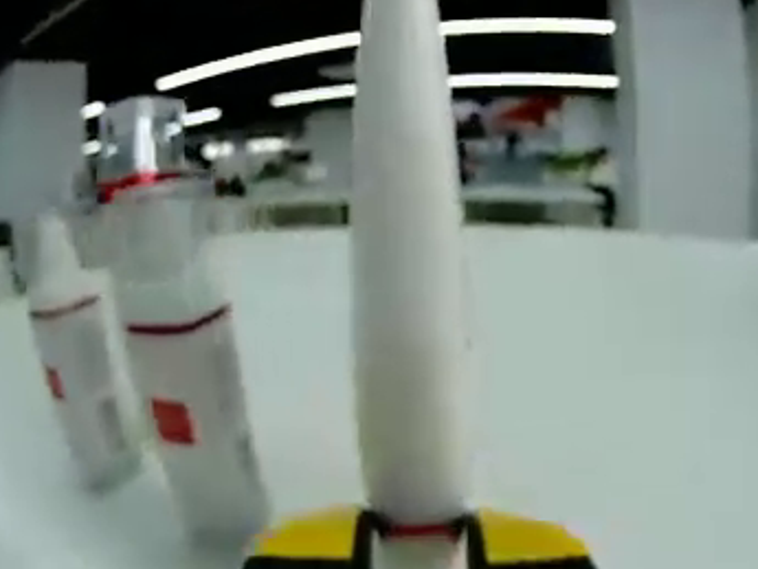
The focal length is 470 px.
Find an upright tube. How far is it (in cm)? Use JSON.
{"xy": [407, 179], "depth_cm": 8.8}
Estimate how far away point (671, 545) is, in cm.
13.5
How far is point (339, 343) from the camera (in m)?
0.35
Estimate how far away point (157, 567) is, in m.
0.13
